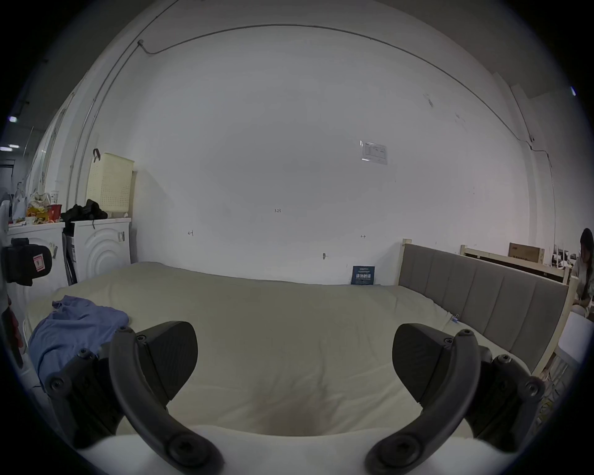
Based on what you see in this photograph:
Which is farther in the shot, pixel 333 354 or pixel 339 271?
pixel 339 271

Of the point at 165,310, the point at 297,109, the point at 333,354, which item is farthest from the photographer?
the point at 297,109

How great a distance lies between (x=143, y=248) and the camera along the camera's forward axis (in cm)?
114.3

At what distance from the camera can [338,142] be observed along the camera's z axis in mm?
1120

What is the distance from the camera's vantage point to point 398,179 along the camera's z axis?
1155 millimetres

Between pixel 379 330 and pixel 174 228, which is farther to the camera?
pixel 174 228

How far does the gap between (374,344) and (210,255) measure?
1138 millimetres

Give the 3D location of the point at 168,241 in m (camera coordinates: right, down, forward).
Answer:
(-1.009, 0.029, 1.146)

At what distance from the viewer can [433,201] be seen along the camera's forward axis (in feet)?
3.86

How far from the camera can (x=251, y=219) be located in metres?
1.15

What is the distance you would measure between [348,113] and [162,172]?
1.55 m

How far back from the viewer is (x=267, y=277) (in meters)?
1.19

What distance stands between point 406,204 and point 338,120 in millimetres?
829

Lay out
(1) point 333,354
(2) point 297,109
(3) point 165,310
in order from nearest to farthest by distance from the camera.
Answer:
1. (1) point 333,354
2. (3) point 165,310
3. (2) point 297,109

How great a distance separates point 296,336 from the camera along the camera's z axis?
0.55m

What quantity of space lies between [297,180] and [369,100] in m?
0.96

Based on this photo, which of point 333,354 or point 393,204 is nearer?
point 333,354

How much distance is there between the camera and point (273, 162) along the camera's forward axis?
1.12 m

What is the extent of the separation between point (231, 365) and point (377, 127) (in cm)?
163.4

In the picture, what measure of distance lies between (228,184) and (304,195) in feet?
1.74

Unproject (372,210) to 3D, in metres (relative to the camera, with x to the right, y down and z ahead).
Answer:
(0.538, -0.199, 1.172)

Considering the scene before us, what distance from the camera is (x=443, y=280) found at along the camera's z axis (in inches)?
26.73

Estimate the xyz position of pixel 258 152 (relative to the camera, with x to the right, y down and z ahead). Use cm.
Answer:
(-26.9, -59.1, 111.3)
